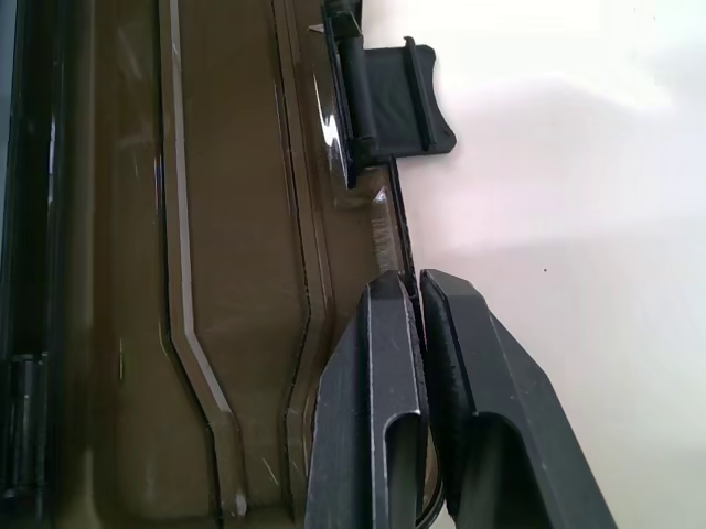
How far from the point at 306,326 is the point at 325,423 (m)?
0.042 meters.
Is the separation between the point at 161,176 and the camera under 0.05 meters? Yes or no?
No.
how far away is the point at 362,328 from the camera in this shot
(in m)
0.074 meters.
